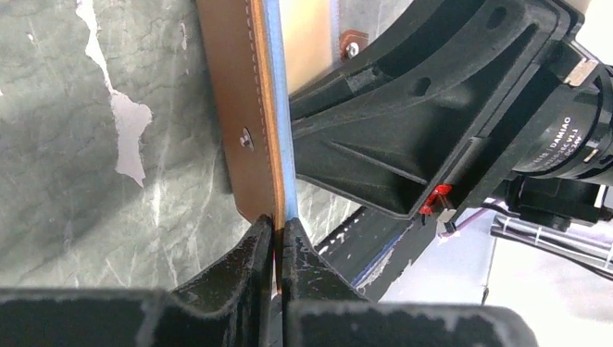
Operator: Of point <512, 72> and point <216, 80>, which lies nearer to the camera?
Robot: point <512, 72>
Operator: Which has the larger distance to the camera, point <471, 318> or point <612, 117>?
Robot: point <612, 117>
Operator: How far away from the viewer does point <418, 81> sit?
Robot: approximately 14.9 cm
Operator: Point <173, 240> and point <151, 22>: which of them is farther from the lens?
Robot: point <173, 240>
